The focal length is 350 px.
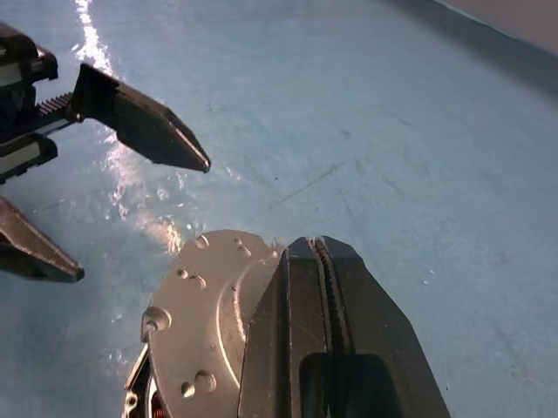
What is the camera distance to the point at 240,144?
0.917 feet

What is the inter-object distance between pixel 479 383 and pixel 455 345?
0.020 meters

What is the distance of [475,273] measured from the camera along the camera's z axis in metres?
0.219

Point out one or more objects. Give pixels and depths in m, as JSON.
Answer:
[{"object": "lid", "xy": [206, 322], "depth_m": 0.089}]

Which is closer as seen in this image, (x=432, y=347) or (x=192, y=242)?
(x=192, y=242)

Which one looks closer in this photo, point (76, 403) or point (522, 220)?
point (76, 403)

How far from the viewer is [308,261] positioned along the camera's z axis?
81 millimetres

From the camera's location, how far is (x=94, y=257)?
196 millimetres

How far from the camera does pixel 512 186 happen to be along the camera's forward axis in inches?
11.07

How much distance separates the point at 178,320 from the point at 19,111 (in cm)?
13.0

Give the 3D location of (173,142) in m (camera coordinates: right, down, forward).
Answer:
(-0.047, -0.031, 0.157)

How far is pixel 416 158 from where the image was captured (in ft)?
0.958

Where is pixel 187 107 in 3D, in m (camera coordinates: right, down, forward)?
(-0.080, -0.092, 0.307)

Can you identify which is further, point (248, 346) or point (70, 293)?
point (70, 293)

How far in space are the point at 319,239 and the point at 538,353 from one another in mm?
177

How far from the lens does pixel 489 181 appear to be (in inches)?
11.12

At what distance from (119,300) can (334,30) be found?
17.49 inches

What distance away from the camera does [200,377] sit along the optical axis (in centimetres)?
7.9
